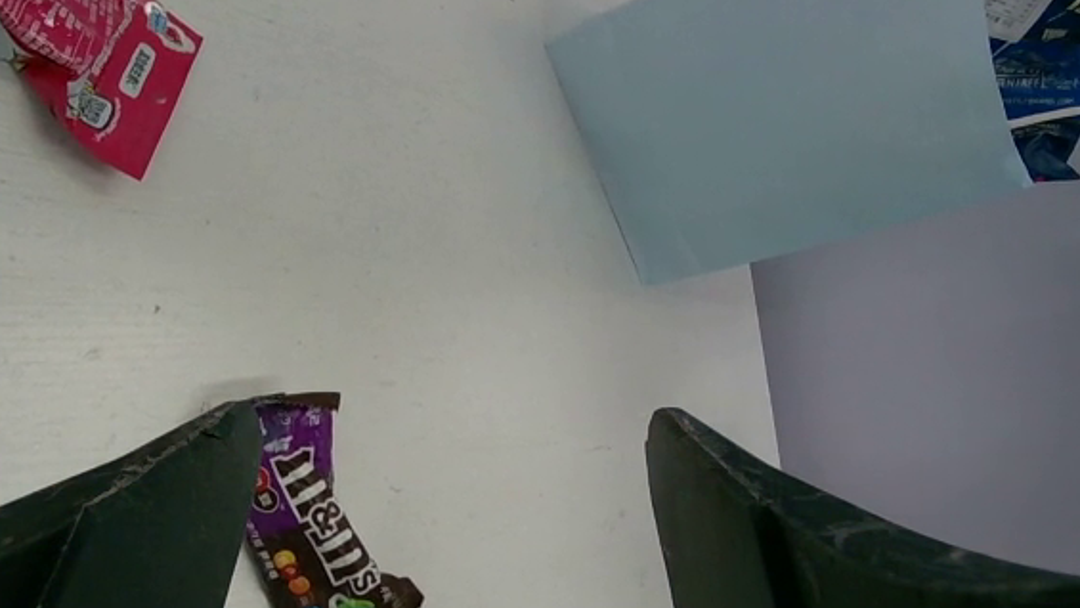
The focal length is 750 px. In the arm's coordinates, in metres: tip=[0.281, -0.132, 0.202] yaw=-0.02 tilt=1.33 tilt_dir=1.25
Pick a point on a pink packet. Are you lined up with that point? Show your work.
Pink packet: at (39, 0)
Going straight down, the gripper lands at: (61, 487)
Gap right in the picture: about -0.048 m
Gap up in the picture: about 0.160 m
Picture right, in the arm's axes = (cos(yaw), sin(yaw)) = (cos(-0.02), sin(-0.02)) = (1.000, -0.020)
Picture up, in the arm's axes = (-sin(yaw), cos(yaw)) = (0.020, 1.000)
Move = gap right * picture right + gap up * picture up = -0.048 * (1.000, -0.020) + 0.160 * (0.020, 1.000) = (-0.045, 0.161) m
New position = tip + move = (0.281, -0.132) + (-0.045, 0.161) = (0.236, 0.029) m
Length of the move = sqrt((-0.045)^2 + 0.161^2) = 0.167 m
Lined up (within 0.02 m)? 0.167 >= 0.02, so no
